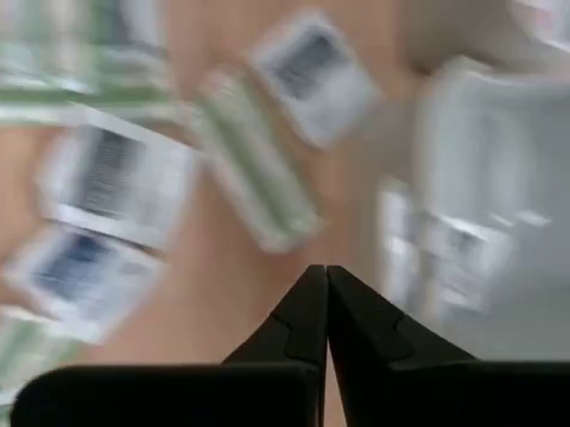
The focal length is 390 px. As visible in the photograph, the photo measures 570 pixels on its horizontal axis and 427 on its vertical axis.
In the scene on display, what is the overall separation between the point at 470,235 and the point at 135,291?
187 mm

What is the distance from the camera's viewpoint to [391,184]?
0.209 m

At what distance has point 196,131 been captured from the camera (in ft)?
0.584

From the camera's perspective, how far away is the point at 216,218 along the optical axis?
185mm

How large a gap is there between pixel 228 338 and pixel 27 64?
0.486 feet

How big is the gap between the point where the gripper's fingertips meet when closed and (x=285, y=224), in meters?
0.084

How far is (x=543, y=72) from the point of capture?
221 mm

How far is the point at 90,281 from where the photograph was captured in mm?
169

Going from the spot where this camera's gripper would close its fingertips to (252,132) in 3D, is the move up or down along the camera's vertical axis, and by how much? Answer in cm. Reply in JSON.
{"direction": "up", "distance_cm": 5.8}

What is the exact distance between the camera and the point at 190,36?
0.567ft

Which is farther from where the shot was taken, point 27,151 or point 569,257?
point 569,257

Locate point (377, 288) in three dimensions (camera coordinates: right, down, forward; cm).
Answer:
(5.1, 4.2, 21.4)

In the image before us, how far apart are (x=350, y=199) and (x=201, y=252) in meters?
0.081

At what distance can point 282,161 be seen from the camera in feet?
0.621

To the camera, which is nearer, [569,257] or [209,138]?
[209,138]

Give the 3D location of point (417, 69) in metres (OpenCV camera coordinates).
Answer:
(0.071, -0.077, 0.205)

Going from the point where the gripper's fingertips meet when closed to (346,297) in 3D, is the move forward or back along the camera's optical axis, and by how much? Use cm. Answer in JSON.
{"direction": "back", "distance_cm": 2.6}

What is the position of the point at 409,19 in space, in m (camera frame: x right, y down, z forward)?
(0.064, -0.100, 0.196)

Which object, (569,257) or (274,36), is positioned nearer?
(274,36)

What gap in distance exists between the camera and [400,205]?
21.2 cm

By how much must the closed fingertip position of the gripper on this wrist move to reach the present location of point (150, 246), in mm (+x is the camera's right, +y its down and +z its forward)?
(-73, -4, 67)

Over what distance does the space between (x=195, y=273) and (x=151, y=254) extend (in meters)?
0.022

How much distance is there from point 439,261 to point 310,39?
0.141 m

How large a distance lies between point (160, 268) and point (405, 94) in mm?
154

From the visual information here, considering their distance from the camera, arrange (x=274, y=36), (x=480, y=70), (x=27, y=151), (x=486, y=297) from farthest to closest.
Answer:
(x=486, y=297), (x=480, y=70), (x=274, y=36), (x=27, y=151)

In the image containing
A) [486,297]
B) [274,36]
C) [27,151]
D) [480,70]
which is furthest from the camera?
[486,297]

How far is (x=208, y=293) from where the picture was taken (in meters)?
0.188
